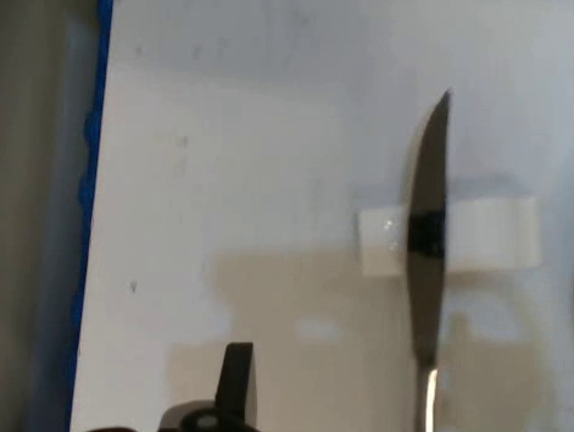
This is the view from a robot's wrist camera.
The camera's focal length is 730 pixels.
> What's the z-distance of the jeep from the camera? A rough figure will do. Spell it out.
No jeep in this image.
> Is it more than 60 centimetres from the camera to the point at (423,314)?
No.
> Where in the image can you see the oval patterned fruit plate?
Oval patterned fruit plate not visible.
